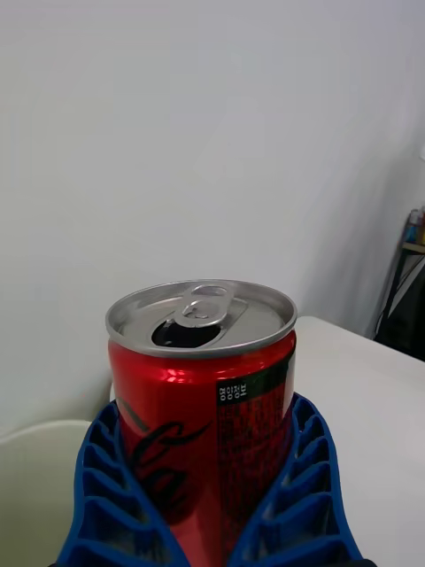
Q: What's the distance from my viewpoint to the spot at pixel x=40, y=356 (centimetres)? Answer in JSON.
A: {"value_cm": 35.7}
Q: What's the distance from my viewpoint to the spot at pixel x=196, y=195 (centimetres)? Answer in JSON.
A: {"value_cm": 45.9}
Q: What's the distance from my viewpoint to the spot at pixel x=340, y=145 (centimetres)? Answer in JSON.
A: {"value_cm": 74.9}
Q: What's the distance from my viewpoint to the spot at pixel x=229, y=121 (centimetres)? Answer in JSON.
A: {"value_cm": 46.2}
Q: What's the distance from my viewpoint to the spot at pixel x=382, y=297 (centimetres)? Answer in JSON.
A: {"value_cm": 170.0}
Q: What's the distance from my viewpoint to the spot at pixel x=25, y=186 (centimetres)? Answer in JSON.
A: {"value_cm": 29.5}
